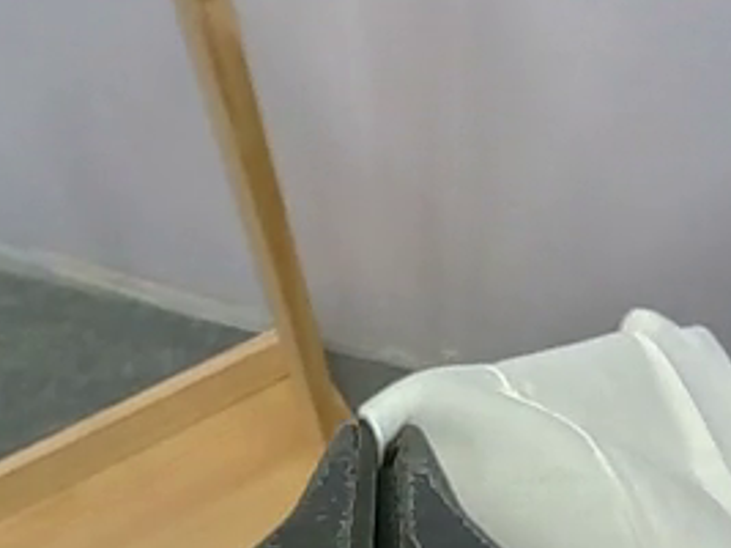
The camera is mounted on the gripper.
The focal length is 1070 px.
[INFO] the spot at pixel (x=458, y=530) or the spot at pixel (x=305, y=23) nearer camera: The spot at pixel (x=458, y=530)
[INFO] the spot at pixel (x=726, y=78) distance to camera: 59.3 centimeters
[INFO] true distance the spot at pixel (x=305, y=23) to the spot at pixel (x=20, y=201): 43.2 centimeters
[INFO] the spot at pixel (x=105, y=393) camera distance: 92.0 centimeters
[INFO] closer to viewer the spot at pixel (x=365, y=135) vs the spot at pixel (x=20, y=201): The spot at pixel (x=365, y=135)
